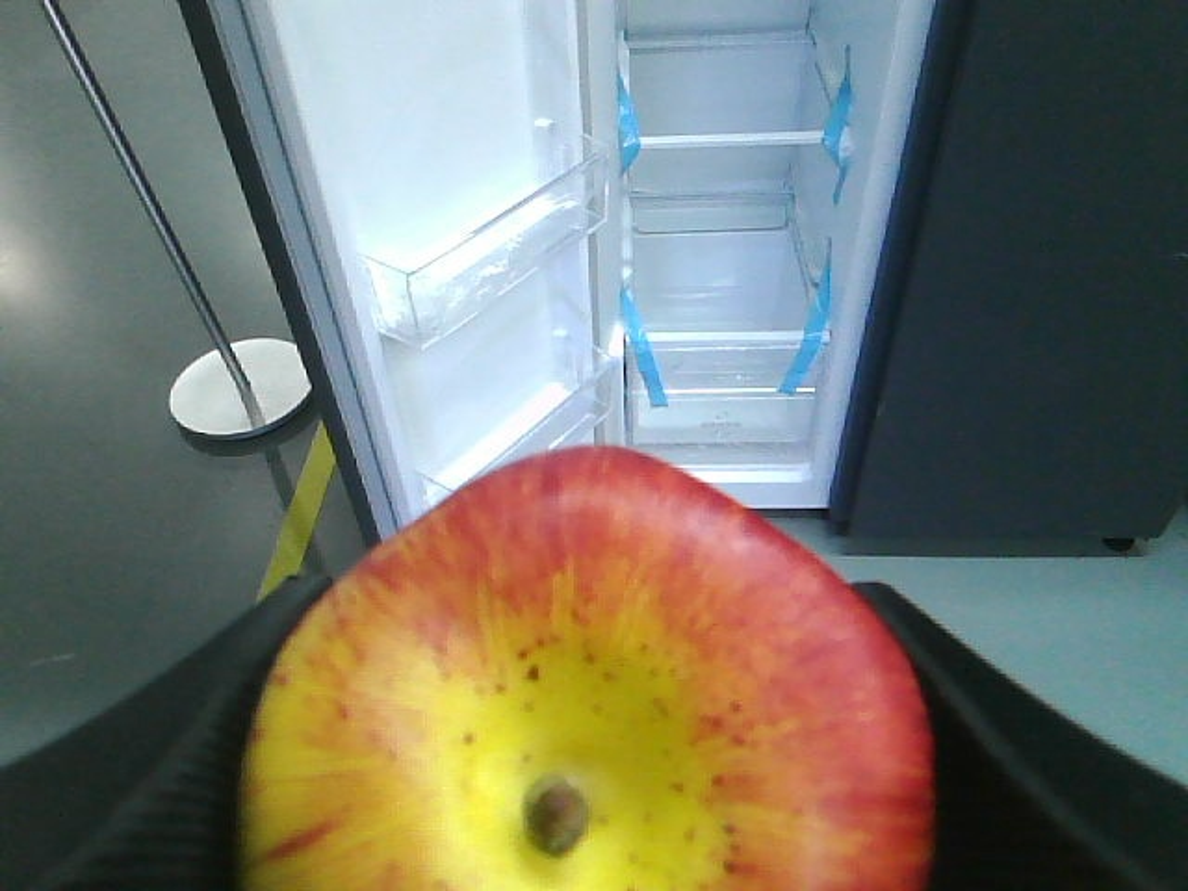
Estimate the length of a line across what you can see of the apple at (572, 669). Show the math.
Actual size ~ 6.3 cm
Edge pixels: (273, 669), (910, 669)
Size in pixels = 910 - 273 = 637 px
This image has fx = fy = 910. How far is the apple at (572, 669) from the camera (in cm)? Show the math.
Depth = focal length * actual size / size in pixels = 910 * 6.3 / 637 = 9.0 cm
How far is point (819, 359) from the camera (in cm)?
132.8
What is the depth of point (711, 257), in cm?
155.8
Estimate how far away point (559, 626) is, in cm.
8.9
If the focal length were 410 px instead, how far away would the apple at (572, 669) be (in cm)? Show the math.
Depth = focal length * actual size / size in pixels = 410 * 6.3 / 637 = 4.1 cm
